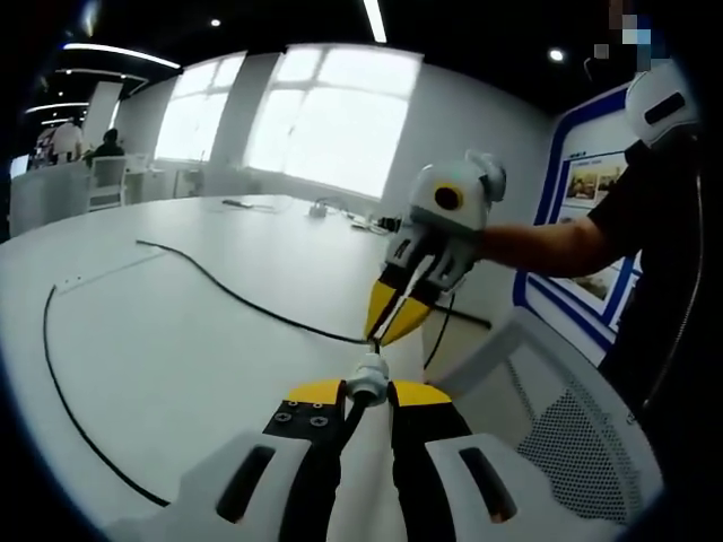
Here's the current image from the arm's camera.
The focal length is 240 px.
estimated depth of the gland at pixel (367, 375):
115 mm
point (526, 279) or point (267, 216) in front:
point (267, 216)
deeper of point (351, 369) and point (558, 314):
point (558, 314)
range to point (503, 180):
184 mm
